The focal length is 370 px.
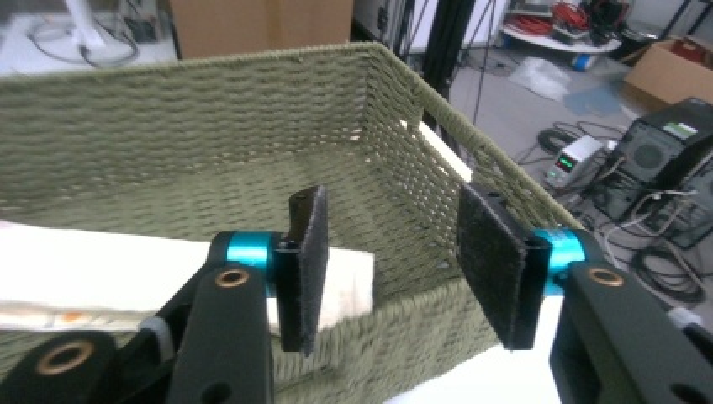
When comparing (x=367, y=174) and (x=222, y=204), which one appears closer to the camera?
(x=222, y=204)

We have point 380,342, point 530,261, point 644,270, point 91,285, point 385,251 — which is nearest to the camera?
point 530,261

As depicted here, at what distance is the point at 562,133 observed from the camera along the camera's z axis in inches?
68.60

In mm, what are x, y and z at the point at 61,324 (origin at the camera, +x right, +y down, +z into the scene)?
(-196, 82, 242)

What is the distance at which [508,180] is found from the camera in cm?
23.9

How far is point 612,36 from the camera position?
2.350 m

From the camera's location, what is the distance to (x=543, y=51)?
2.410 metres

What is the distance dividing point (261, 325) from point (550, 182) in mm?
1572

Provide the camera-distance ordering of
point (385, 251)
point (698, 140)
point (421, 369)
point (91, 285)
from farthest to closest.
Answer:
point (698, 140) → point (385, 251) → point (91, 285) → point (421, 369)

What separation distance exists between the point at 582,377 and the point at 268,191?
319 millimetres

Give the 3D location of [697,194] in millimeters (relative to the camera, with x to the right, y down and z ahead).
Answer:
(1110, -22, 1182)

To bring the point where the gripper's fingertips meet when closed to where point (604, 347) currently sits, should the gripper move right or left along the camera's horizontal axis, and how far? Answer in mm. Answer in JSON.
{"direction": "right", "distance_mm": 29}

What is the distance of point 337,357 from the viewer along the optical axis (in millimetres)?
156

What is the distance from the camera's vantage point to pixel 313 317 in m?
0.084

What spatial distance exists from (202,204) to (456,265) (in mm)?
234

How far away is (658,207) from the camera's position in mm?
1280

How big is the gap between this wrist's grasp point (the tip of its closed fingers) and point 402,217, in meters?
0.237

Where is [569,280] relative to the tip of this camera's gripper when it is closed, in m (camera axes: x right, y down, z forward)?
(0.032, 0.008, -0.043)

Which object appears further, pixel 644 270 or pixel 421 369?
pixel 644 270

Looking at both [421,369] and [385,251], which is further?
[385,251]

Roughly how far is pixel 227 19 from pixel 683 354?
1.566 metres

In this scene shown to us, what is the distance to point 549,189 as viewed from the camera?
1.416m

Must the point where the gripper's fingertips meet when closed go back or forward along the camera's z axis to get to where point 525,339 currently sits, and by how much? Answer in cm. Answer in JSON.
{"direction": "back", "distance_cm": 3.3}

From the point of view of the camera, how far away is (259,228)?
322mm

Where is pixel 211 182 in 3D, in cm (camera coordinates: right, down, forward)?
(-14.0, -1.8, 35.4)

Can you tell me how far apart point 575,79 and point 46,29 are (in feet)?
9.544

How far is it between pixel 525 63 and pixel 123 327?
2.490m
